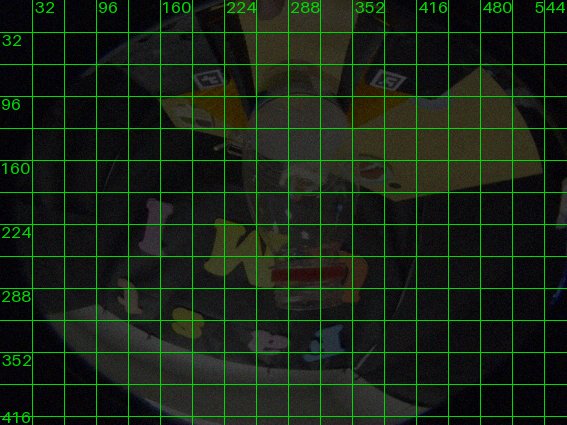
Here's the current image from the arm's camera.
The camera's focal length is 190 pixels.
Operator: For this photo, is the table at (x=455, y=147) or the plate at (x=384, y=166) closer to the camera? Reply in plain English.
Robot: The table.
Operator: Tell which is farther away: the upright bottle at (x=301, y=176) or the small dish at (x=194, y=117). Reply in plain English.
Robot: I think the small dish.
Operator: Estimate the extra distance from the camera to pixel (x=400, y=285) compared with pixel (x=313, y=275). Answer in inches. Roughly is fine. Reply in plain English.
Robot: By about 34 inches.
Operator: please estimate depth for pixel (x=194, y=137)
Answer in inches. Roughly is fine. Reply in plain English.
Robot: Looks like 32 inches.
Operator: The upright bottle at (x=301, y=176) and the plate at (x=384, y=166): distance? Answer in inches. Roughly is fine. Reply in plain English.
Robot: roughly 25 inches
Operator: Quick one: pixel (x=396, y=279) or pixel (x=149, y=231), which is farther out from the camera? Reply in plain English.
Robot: Pixel (x=396, y=279) is the more distant one.
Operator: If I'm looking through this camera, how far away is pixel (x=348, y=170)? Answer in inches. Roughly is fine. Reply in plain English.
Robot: Approximately 3 inches.
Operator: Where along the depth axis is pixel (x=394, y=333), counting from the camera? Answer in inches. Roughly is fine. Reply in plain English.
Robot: I'd say 34 inches.
